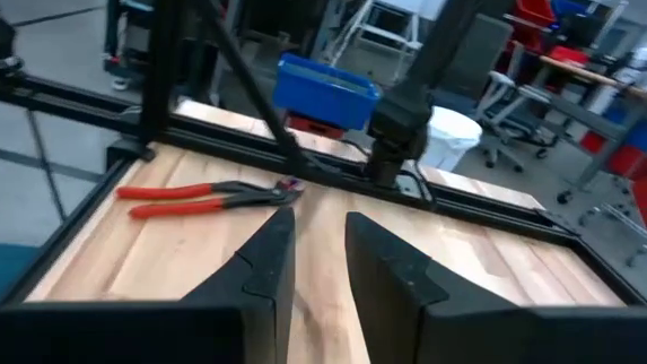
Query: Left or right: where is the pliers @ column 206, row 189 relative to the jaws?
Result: left
